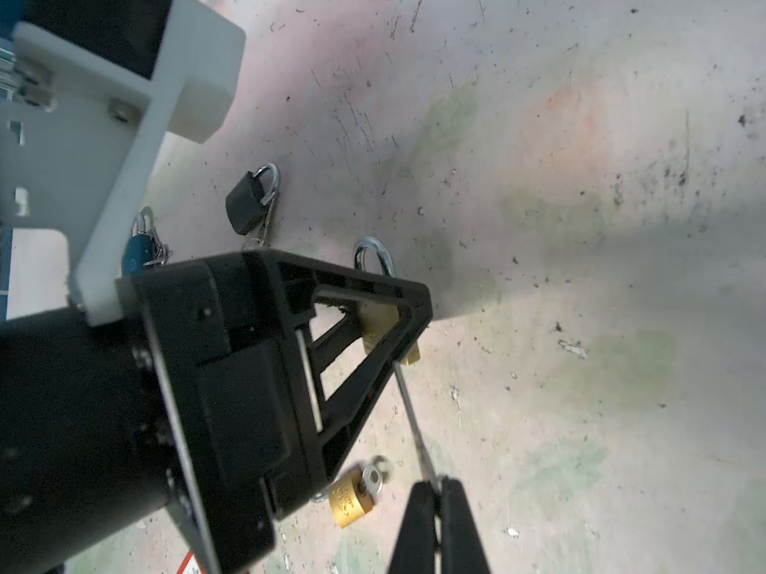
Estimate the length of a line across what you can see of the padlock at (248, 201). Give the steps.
Real size ≈ 4.9 cm
Opposite edges: (230, 223), (277, 169)
Size in pixels = √((277 − 230)² + (223 − 169)²) = 72 px
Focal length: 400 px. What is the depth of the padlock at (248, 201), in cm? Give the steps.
Distance from the camera = focal length × real size ÷ size in pixels = 400 × 4.9 ÷ 72 = 27.2 cm
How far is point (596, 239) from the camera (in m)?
0.164
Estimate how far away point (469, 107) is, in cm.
20.2
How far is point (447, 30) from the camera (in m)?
0.214
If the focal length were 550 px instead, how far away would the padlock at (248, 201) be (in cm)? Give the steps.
Distance from the camera = focal length × real size ÷ size in pixels = 550 × 4.9 ÷ 72 = 37.4 cm
